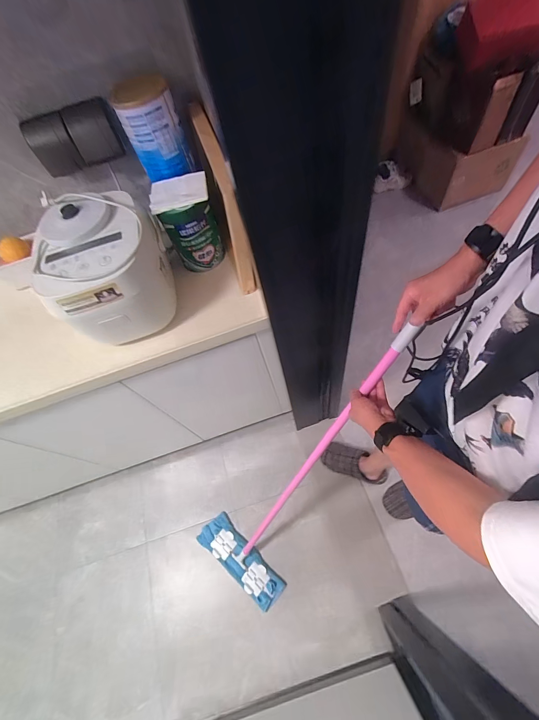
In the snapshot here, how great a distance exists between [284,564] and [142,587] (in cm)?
60.4

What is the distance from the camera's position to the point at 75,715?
1.096m

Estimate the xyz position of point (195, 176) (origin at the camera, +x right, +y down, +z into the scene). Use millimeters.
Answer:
(-175, -436, 732)

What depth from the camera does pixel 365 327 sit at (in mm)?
1679

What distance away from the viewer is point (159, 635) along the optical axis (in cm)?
116.7

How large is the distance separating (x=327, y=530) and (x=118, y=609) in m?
0.898

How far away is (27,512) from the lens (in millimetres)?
1443

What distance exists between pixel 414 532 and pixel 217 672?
0.848m

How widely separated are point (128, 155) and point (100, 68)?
0.531 ft

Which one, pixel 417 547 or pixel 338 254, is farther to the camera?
pixel 417 547

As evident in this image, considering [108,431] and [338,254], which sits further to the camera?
[108,431]

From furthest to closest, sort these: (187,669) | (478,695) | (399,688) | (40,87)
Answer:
(187,669), (399,688), (40,87), (478,695)

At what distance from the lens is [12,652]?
1240 mm

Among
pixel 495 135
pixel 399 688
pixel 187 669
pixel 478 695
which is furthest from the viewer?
pixel 495 135

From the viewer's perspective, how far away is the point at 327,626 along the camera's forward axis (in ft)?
3.539

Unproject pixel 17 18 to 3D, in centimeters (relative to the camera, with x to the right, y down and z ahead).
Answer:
(-49.1, -66.4, 60.0)

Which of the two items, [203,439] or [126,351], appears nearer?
[126,351]

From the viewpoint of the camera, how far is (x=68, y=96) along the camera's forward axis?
2.389ft

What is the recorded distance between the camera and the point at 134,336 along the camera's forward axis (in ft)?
2.390

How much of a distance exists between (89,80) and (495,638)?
191.4 cm

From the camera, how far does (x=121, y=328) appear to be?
2.260 feet

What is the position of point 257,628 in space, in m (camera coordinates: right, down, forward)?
(-0.042, 0.954, 1.098)

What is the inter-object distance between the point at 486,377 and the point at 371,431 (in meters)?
0.289
